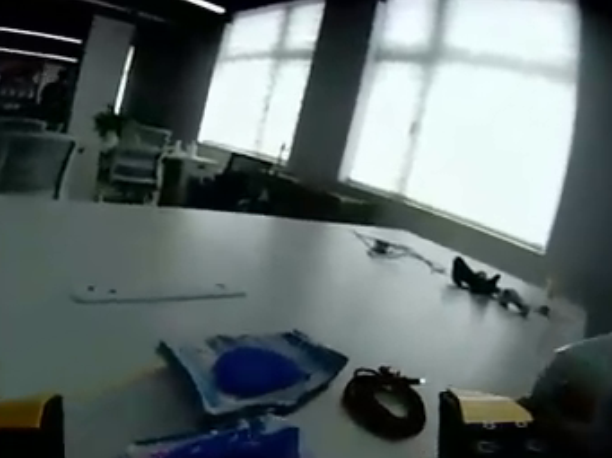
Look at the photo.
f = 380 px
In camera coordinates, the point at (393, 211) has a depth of 276.2 centimetres.
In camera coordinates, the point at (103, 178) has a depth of 288.5 centimetres.
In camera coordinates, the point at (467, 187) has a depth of 241.1 centimetres.
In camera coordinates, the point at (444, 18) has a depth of 250.1 centimetres.
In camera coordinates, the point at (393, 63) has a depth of 282.6 centimetres.
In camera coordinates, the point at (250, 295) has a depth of 64.5 centimetres.
